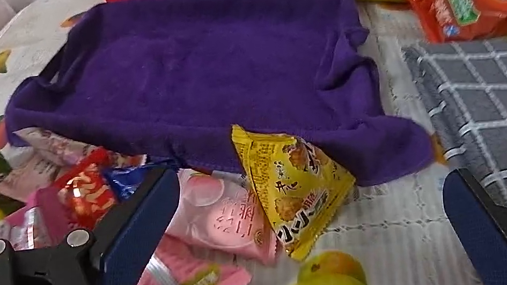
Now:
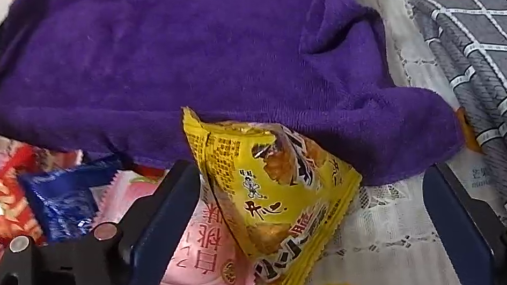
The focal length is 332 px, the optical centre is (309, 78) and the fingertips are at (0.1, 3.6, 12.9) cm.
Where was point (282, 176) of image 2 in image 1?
[299, 164]
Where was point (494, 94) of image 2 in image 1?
[456, 121]
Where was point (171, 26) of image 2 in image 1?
[212, 63]
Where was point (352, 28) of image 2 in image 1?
[353, 71]
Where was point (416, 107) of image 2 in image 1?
[396, 130]
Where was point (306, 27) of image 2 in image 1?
[319, 69]
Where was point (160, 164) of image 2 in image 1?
[208, 166]
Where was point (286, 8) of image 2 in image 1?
[305, 52]
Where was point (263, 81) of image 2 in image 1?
[285, 108]
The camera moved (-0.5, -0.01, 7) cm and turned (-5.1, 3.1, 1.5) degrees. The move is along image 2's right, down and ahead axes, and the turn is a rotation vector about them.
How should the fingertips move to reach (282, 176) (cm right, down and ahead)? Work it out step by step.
In image 1: (299, 164)
Lens distortion: small
With the camera's turn undone = (299, 164) rotated by (5.1, -3.1, -1.5) degrees = (283, 134)
Parallax in y = 134 - 176 = -42 px
Pixels from centre = 134 - 78 = 56 px
Depth = (focal length * move down - pixels from centre * move ahead) / parallax = (332 * (-0.01) - 56 * 7) / (-42) = (-3.32 - 392) / (-42) = -395.32 / (-42) = 9.4 cm
Right of the camera = (x - centre x) * depth / focal length = (282 - 309) * 9.4 / 332 = -0.8 cm
Down from the camera = (y - centre y) * depth / focal length = (176 - 78) * 9.4 / 332 = 2.8 cm
From the fingertips = (right, down, depth) - fingertips = (-0.8, 2.8, 9.4) - (0.1, 3.6, 12.9) = (-0.9, -0.8, -3.5) cm
Between the fingers? maybe
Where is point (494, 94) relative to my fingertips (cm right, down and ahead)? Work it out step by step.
In image 1: (456, 121)
Lens distortion: too large to triangulate
Depth by eye: about 16.1 cm
Right of the camera: about 10.1 cm
Down from the camera: about 0.8 cm
From the fingertips = (right, down, depth) - fingertips = (10.1, 0.8, 16.1) - (0.1, 3.6, 12.9) = (10.0, -2.8, 3.2) cm
Between the fingers? no
